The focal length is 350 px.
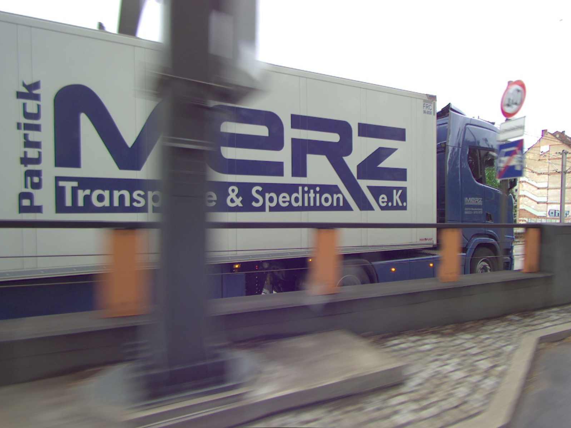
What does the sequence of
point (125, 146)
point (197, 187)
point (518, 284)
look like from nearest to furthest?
point (197, 187), point (125, 146), point (518, 284)

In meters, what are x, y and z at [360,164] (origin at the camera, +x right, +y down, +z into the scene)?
(1.31, -0.83, 6.13)

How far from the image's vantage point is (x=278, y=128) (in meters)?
5.38

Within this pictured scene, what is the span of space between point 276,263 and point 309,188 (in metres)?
1.25

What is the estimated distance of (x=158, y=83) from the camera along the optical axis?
84.0 inches

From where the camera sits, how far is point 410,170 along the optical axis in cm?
741

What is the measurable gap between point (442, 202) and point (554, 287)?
2339 mm

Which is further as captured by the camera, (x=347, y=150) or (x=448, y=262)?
(x=347, y=150)

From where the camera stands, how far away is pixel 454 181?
739cm

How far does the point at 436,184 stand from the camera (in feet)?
23.5

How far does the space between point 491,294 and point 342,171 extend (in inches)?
112

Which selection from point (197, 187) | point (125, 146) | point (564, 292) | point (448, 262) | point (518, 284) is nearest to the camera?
point (197, 187)

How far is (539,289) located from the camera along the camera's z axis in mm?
5456

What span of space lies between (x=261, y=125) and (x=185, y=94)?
9.77 ft

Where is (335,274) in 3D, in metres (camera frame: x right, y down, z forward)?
(0.56, 0.64, 3.87)

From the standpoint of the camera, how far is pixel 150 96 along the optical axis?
2.24 m

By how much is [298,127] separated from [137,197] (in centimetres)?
254

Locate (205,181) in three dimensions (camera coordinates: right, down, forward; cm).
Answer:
(-52, -20, 227)

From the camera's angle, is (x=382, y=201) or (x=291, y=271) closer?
(x=291, y=271)

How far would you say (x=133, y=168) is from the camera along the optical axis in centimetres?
445

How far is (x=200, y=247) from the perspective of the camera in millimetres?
2271

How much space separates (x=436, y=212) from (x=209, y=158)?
19.7 feet

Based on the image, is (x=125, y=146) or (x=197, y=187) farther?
(x=125, y=146)
